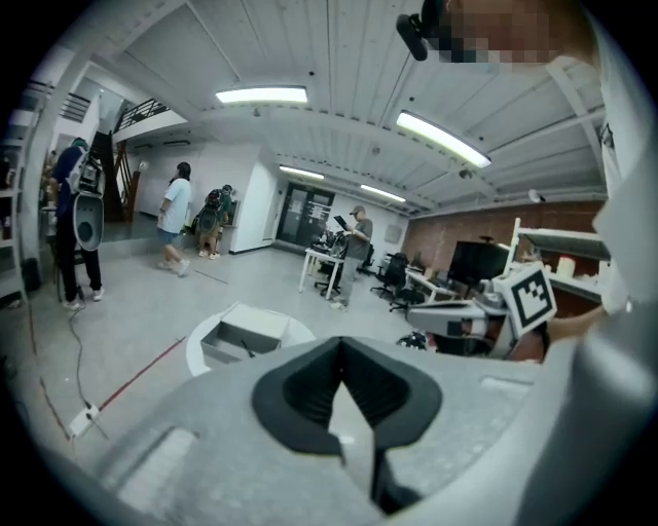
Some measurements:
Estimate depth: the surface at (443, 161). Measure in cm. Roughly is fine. 210 cm
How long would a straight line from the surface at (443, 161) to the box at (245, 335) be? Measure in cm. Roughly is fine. 342 cm
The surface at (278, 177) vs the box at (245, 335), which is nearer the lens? the box at (245, 335)
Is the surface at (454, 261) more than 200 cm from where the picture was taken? yep
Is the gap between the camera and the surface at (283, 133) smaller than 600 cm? yep
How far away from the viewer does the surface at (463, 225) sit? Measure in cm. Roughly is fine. 304 cm
